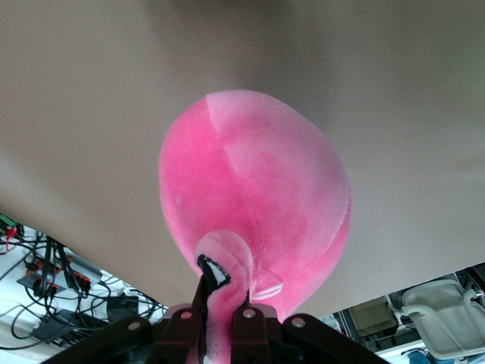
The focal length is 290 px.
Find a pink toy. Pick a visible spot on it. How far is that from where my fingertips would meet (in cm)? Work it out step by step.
Where the fingertips would meet: pixel (224, 290), depth ≈ 16.4 cm
Pink toy: pixel (255, 189), depth ≈ 16.1 cm
Ahead = object depth - fingertip depth = 16.1 - 16.4 = -0.3 cm
Right of the fingertips ≈ 1.7 cm
Down from the fingertips ≈ -5.6 cm
Distance = √(ahead² + right² + down²) = √((-0.3)² + 1.7² + (-5.6)²) = 5.9 cm
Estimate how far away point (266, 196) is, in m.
0.162
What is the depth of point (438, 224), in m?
0.791
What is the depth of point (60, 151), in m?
0.460
